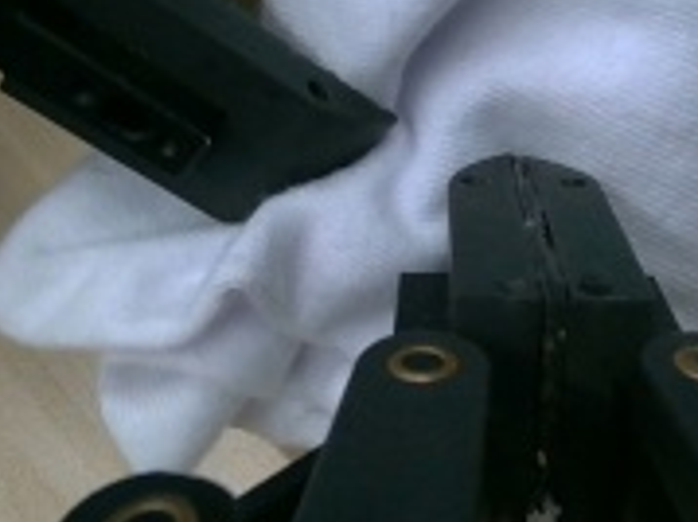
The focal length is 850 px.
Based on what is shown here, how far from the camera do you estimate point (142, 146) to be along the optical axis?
112 millimetres

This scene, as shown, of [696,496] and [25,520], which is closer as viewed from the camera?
[696,496]

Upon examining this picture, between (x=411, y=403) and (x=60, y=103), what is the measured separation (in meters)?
0.068

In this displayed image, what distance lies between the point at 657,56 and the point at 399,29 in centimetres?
2.8

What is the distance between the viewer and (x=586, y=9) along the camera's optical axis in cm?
8.4

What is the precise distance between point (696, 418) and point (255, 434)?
0.071 metres

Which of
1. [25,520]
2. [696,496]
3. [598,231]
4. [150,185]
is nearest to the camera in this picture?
[696,496]

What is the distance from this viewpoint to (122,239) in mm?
105

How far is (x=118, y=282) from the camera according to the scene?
0.341ft

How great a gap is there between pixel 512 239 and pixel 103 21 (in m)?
0.058

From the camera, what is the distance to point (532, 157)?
0.306ft

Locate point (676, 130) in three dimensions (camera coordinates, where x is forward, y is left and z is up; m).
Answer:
(0.084, -0.034, 0.013)

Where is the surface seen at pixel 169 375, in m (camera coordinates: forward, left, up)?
(0.108, 0.021, -0.014)

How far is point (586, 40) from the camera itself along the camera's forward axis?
0.085 metres

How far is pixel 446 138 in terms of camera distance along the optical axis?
96mm

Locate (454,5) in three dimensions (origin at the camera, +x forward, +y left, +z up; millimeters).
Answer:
(90, -12, 28)

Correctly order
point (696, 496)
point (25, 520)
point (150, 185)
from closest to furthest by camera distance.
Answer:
point (696, 496) → point (150, 185) → point (25, 520)

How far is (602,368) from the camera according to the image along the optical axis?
7.1 cm

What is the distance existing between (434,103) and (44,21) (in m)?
0.048

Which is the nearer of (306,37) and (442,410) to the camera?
(442,410)

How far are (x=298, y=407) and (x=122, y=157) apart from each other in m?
0.039

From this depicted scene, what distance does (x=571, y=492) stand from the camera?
0.074 m

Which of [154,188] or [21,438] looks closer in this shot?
[154,188]
